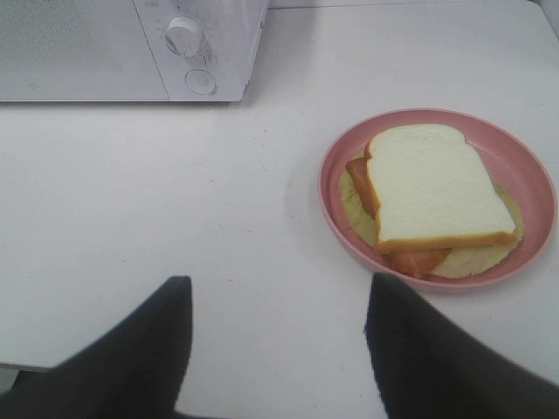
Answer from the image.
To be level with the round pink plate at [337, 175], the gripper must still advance 12.3 inches.
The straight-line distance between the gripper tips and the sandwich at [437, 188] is 11.5 inches.
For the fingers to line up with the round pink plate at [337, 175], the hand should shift 2.5 inches right.
